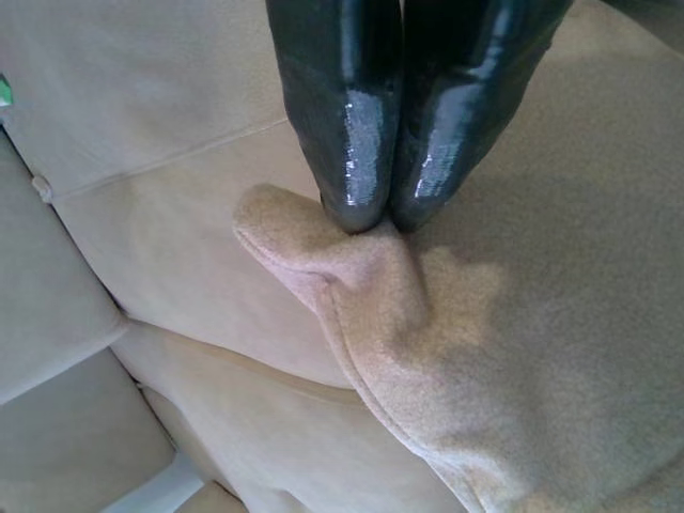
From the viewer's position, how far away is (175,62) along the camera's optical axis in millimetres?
308

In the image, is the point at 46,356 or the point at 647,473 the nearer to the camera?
the point at 647,473

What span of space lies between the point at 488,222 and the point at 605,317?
35 mm

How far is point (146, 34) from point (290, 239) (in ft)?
0.97

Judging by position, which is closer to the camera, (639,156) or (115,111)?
(639,156)

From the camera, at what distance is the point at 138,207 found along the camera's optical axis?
1.559ft

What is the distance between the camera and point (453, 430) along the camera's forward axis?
97 mm

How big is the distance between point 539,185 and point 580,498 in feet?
0.26

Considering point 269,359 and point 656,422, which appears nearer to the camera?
point 656,422

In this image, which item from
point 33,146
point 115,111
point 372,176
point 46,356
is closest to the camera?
point 372,176

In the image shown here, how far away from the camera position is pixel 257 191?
0.10 m

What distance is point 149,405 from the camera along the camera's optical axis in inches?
43.93

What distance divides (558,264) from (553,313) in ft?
0.04

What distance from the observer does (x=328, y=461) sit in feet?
1.59

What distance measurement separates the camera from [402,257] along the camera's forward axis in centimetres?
9.2

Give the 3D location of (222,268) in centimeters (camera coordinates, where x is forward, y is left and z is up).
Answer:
(42.9, 12.0, -0.9)

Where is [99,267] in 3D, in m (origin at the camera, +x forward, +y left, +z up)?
(0.685, 0.390, -0.013)

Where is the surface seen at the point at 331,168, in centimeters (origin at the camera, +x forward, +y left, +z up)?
(6.9, 0.2, 1.5)

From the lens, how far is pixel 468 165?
2.67 inches

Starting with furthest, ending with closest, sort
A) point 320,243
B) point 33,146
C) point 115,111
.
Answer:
point 33,146, point 115,111, point 320,243

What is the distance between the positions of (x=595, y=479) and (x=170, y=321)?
23.67 inches

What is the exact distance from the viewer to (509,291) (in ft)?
0.33

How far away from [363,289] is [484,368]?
1.33 inches
